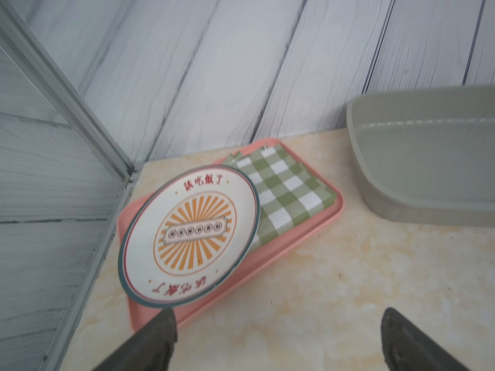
Input: How far into the scene is the pink tray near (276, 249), counting from the camera, in millimeters? Roughly is fine.
Output: 265
Input: Sideways distance, fingertips to the pink tray, in millimeters? Roughly is fine. Use signs: + is right.
Output: 7
